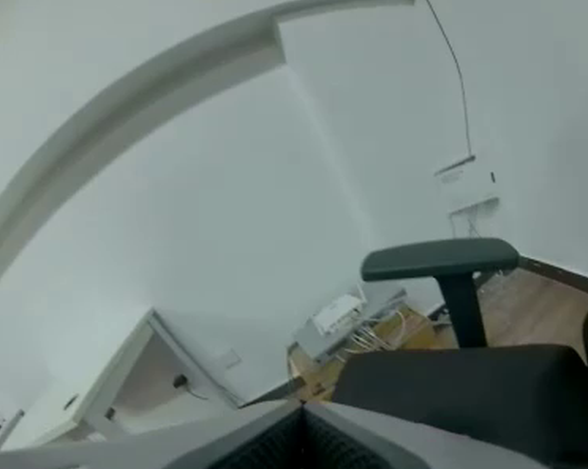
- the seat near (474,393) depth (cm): 24.6
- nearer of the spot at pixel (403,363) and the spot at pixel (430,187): spot at pixel (403,363)
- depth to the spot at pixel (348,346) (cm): 71.5
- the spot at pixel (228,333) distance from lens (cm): 93.6
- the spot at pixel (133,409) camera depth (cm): 89.5
